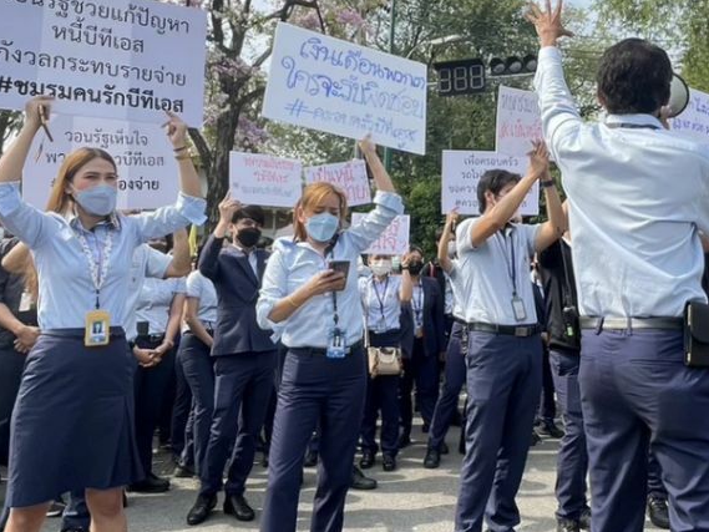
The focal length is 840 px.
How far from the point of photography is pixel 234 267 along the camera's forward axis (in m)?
6.38

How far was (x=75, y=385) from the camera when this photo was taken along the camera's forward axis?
3.68 metres

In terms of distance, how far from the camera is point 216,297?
6.88m

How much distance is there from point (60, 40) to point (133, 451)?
2354mm

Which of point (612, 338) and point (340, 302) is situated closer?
point (612, 338)

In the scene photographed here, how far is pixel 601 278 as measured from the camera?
2798 mm

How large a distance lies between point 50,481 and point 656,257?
254 cm

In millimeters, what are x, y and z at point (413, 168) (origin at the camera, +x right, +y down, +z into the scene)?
(2272, -3727, 31518)

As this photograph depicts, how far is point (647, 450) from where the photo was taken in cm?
281

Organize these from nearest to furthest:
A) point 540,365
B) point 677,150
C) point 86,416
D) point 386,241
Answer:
point 677,150 → point 86,416 → point 540,365 → point 386,241

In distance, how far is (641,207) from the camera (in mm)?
2718

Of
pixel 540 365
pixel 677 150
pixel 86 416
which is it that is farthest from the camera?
pixel 540 365

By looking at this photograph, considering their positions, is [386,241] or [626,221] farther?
[386,241]

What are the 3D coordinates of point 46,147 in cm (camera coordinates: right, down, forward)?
(-168, -68, 487)

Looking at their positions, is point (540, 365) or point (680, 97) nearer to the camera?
point (680, 97)

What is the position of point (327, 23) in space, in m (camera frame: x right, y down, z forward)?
(-0.46, -4.20, 14.20)

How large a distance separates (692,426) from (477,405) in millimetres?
2154

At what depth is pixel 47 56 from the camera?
485 centimetres

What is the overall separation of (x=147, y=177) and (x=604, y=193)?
311 cm

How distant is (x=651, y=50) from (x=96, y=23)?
11.1 ft

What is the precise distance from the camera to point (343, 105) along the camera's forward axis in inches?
211

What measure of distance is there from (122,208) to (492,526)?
279 cm

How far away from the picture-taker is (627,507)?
2840 mm
